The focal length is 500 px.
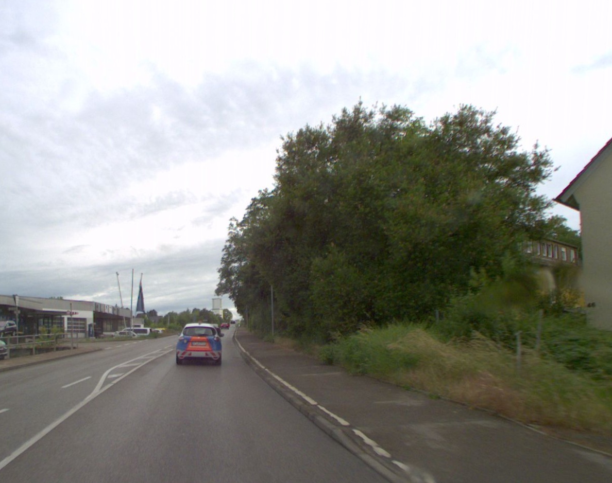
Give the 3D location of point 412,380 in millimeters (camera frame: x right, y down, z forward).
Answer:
(2089, 2863, 10859)

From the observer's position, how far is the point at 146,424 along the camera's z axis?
6857 millimetres

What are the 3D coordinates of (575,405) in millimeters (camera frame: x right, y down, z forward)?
(3521, 2259, 7690)

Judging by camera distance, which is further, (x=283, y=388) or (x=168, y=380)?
(x=168, y=380)

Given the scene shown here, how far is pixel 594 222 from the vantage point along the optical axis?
23.7 m

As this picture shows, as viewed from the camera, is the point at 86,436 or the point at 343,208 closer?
the point at 86,436

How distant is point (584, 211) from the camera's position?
78.5 ft

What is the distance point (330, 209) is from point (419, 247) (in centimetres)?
442

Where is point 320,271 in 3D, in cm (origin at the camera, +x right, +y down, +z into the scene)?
(39, 113, 1949)

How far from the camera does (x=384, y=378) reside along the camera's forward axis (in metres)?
12.0

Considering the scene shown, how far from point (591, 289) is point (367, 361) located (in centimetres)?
1366

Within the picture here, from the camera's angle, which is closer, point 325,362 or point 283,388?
point 283,388

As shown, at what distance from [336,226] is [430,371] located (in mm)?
11537

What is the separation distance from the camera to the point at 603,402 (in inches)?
314

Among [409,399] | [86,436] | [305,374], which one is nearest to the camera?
[86,436]

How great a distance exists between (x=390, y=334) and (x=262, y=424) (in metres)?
7.00

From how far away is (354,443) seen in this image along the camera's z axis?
623 cm

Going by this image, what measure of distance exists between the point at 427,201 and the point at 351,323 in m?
5.05

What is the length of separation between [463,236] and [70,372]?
13.2 m

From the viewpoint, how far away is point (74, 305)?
221ft

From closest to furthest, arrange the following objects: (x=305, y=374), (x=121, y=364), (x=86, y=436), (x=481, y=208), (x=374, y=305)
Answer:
1. (x=86, y=436)
2. (x=305, y=374)
3. (x=121, y=364)
4. (x=481, y=208)
5. (x=374, y=305)

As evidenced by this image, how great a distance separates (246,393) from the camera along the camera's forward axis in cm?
1071

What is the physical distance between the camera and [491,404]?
801 centimetres
